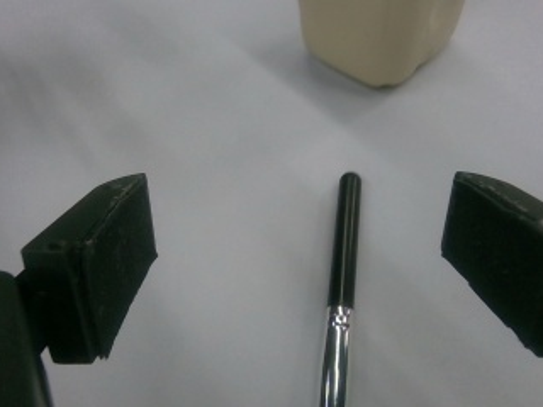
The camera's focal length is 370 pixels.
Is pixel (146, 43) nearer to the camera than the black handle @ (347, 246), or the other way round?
black handle @ (347, 246)
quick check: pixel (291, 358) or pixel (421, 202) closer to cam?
pixel (291, 358)
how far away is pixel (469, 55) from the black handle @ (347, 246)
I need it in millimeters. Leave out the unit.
160
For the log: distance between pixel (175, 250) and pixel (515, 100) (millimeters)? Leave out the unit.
211
